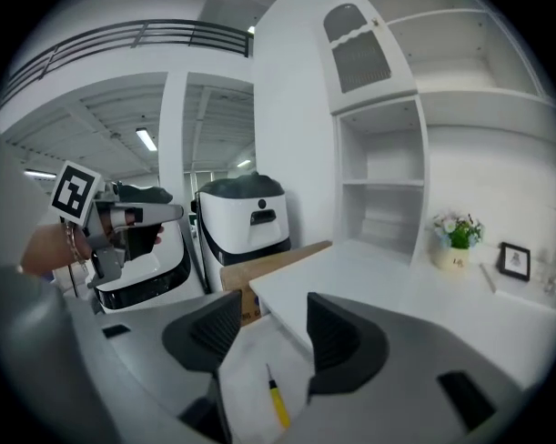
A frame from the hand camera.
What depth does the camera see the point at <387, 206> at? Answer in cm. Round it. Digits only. 52
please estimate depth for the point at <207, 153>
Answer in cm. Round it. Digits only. 387
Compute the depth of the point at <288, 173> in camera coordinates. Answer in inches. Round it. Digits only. 41
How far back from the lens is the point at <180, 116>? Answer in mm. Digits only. 927
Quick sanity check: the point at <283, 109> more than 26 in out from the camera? yes
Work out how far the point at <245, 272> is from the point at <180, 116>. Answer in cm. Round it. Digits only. 148
